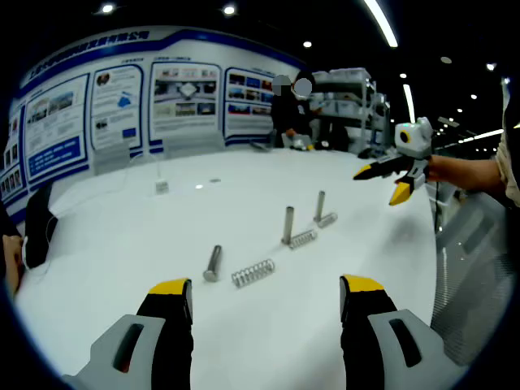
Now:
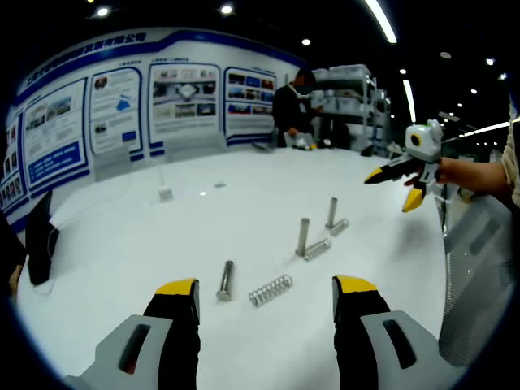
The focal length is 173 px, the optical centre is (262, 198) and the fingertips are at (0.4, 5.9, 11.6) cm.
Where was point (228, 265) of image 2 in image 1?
[216, 250]
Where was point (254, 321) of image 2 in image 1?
[237, 302]
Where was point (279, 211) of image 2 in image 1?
[269, 204]
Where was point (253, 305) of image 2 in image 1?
[235, 285]
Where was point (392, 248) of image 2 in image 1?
[380, 241]
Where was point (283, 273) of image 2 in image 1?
[266, 258]
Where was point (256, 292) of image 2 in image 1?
[239, 274]
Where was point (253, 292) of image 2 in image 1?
[236, 273]
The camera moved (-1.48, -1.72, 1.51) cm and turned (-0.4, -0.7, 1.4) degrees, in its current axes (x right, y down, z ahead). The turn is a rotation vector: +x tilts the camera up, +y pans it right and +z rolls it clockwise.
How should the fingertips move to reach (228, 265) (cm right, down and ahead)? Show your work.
In image 1: (216, 250)
Lens distortion: too large to triangulate
Depth ≈ 20.4 cm
Right of the camera ≈ -4.3 cm
Down from the camera ≈ 8.5 cm
Offset = (right, down, depth) − fingertips = (-4.3, 8.5, 20.4) − (0.4, 5.9, 11.6) = (-4.7, 2.6, 8.8) cm
If I closed now, would that point be between the fingertips? no
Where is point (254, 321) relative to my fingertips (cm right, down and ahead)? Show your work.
In image 1: (237, 302)
Lens distortion: too large to triangulate
Depth ≈ 14.3 cm
Right of the camera ≈ -0.8 cm
Down from the camera ≈ 12.4 cm
Offset = (right, down, depth) − fingertips = (-0.8, 12.4, 14.3) − (0.4, 5.9, 11.6) = (-1.2, 6.5, 2.7) cm
If I closed now, would that point be between the fingertips? no
